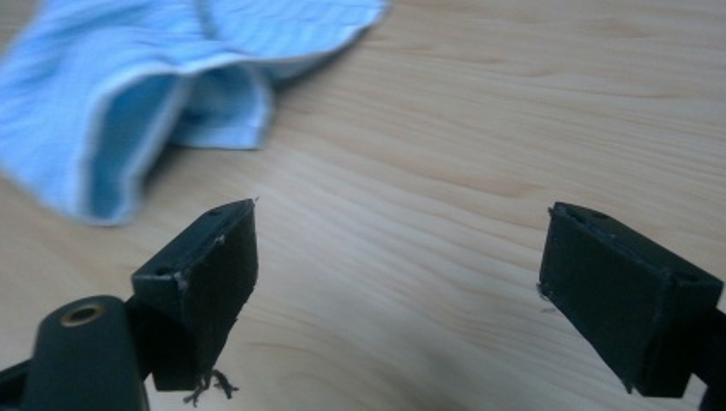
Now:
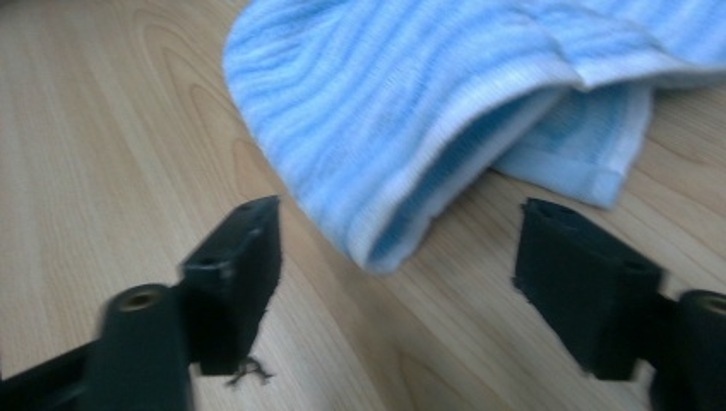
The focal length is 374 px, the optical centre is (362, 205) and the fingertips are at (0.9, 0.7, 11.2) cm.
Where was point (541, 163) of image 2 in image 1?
[215, 134]
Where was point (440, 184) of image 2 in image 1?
[135, 156]
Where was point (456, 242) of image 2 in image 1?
[166, 194]
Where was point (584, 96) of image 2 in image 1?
[229, 89]
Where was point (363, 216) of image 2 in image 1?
[66, 178]
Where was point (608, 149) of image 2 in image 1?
[250, 116]
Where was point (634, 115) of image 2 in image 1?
[253, 92]
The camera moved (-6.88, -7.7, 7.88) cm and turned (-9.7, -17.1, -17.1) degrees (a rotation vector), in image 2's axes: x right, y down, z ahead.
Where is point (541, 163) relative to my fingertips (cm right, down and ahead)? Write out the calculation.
Match in image 1: (215, 134)
Lens distortion: small
Without the rotation = (215, 134) rotated by (9.7, 17.1, 17.1) degrees = (364, 48)
Shift in x = 364 - 541 = -177 px
Pixels from centre = 364 - 362 = 2 px
Depth = (focal length * move right - pixels from centre * move ahead) / shift = (374 * (-6.88) - 2 * 7.88) / (-177) = (-2573.12 - 15.76) / (-177) = -2588.88 / (-177) = 14.6 cm
Right of the camera = (x - centre x) * depth / focal length = (541 - 362) * 14.6 / 374 = 7.0 cm
Down from the camera = (y - centre y) * depth / focal length = (163 - 205) * 14.6 / 374 = -1.6 cm
From the fingertips = (right, down, depth) - fingertips = (7.0, -1.6, 14.6) - (0.9, 0.7, 11.2) = (6.1, -2.3, 3.4) cm
Between the fingers? no
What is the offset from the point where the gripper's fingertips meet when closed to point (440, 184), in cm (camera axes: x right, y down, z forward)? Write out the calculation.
Match in image 1: (135, 156)
Lens distortion: small
Without the rotation = (135, 156) rotated by (9.7, 17.1, 17.1) degrees = (290, 54)
Shift in x = 290 - 440 = -150 px
Pixels from centre = 290 - 362 = -72 px
Depth = (focal length * move right - pixels from centre * move ahead) / shift = (374 * (-6.88) - (-72) * 7.88) / (-150) = (-2573.12 - (-567.36)) / (-150) = -2005.76 / (-150) = 13.4 cm
Right of the camera = (x - centre x) * depth / focal length = (440 - 362) * 13.4 / 374 = 2.8 cm
Down from the camera = (y - centre y) * depth / focal length = (184 - 205) * 13.4 / 374 = -0.8 cm
From the fingertips = (right, down, depth) - fingertips = (2.8, -0.8, 13.4) - (0.9, 0.7, 11.2) = (1.9, -1.5, 2.2) cm
Between the fingers? no
